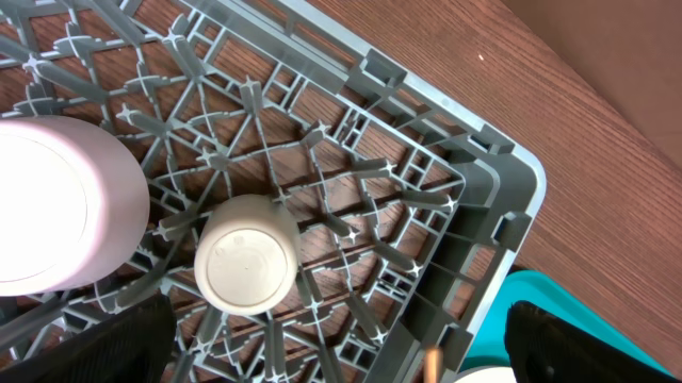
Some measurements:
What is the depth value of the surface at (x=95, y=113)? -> 0.269 metres.
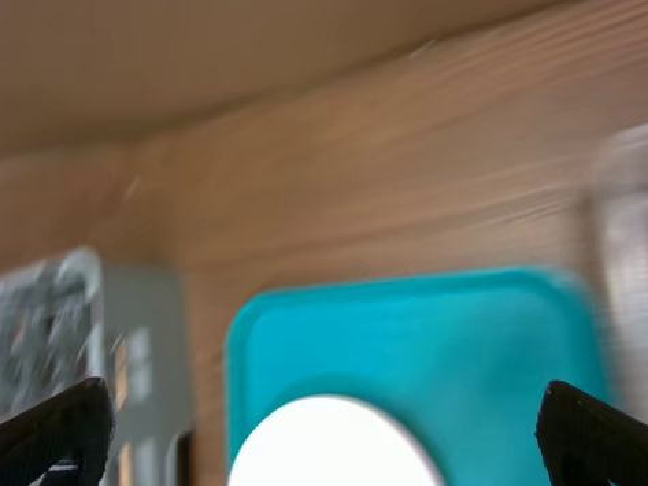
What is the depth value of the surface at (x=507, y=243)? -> 0.343 metres.
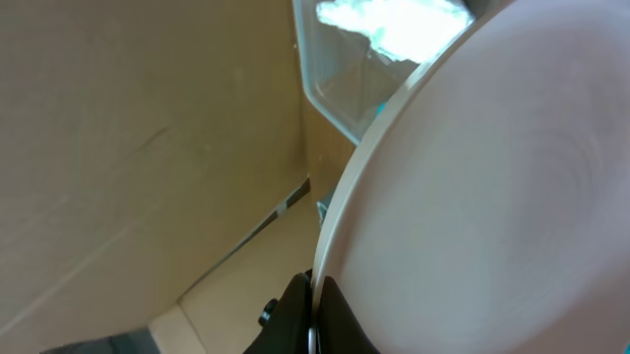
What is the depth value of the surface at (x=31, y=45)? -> 0.290 metres.
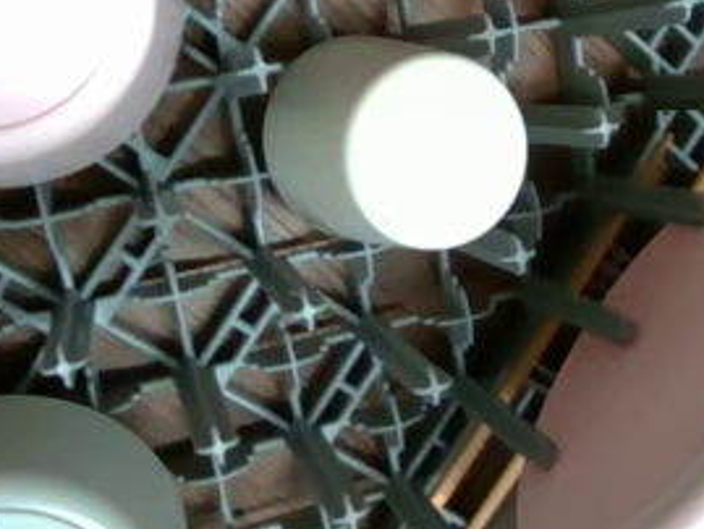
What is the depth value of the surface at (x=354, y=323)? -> 0.354 metres.
